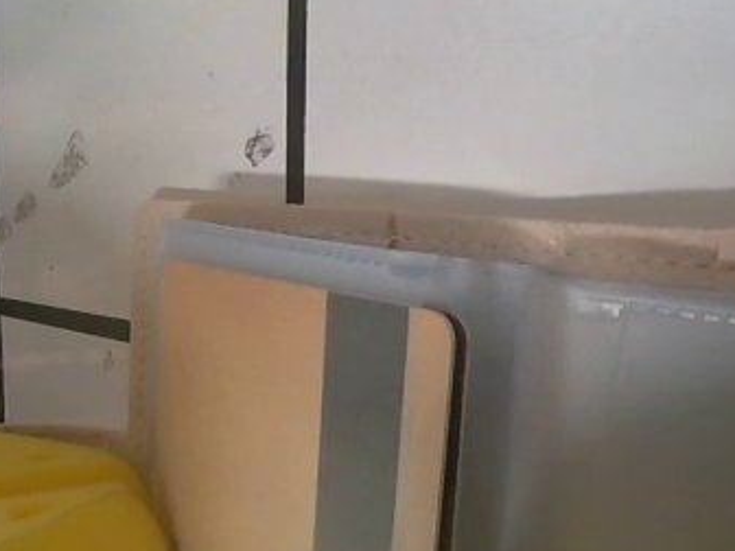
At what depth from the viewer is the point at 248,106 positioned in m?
0.130

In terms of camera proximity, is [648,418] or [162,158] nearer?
[648,418]

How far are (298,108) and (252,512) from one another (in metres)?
0.055

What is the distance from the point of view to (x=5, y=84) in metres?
0.186

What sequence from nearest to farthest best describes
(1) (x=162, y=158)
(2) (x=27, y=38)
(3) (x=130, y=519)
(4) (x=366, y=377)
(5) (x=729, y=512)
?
(5) (x=729, y=512)
(4) (x=366, y=377)
(3) (x=130, y=519)
(1) (x=162, y=158)
(2) (x=27, y=38)

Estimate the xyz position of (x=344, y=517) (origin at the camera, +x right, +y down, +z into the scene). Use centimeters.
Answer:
(-0.3, 2.9, 10.1)

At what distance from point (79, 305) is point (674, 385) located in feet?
0.408

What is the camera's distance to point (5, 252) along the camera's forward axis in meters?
0.191

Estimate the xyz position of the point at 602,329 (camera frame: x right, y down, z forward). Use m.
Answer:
(0.022, 0.005, 0.079)

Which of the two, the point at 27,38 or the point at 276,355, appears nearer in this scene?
the point at 276,355

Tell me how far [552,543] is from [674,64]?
4.8 cm

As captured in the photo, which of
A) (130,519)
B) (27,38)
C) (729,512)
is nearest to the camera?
(729,512)

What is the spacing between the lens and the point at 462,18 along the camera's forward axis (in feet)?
0.332

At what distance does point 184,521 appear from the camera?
0.421 feet

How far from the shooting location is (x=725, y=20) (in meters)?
0.079

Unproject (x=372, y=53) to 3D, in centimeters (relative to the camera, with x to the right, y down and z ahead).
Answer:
(0.1, -2.7, 11.1)

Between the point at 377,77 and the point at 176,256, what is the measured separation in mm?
40

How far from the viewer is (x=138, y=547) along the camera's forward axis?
0.120 metres

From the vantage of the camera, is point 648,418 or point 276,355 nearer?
point 648,418

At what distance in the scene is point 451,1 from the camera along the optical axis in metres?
0.102

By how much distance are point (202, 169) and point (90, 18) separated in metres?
0.043

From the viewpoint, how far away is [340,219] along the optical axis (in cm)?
11.3
